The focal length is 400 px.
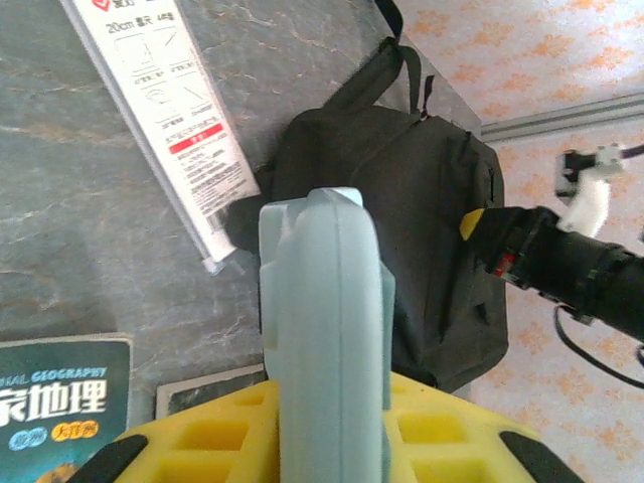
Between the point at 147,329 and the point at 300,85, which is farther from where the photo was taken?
the point at 300,85

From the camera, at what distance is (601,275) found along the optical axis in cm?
28.5

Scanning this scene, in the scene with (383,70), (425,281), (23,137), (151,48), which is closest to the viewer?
(23,137)

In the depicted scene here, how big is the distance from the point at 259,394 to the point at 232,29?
0.342m

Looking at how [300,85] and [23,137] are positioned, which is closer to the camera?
[23,137]

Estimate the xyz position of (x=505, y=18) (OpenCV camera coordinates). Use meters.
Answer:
(0.255, -0.303, 0.530)

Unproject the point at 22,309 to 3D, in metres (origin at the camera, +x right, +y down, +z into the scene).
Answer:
(-0.169, 0.038, 0.225)

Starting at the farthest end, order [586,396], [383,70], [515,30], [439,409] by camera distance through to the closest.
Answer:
[586,396] > [515,30] > [383,70] > [439,409]

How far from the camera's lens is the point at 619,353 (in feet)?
2.065

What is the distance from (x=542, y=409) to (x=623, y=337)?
17.8 cm

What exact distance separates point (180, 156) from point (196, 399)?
179 mm

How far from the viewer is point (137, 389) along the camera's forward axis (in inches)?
10.74

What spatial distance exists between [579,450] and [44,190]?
0.809 meters

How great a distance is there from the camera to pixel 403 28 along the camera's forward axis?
1.872ft

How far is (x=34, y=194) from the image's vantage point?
23.0 cm

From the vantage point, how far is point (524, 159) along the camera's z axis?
78.1 cm

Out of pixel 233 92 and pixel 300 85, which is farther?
pixel 300 85

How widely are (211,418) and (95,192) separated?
23.2 cm

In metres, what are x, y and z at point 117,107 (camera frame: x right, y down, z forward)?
(-0.135, -0.092, 0.266)

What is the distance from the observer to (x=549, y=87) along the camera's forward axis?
0.668m

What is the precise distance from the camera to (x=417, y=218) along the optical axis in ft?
1.192

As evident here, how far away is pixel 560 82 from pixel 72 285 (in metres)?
0.751

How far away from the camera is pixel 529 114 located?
760mm
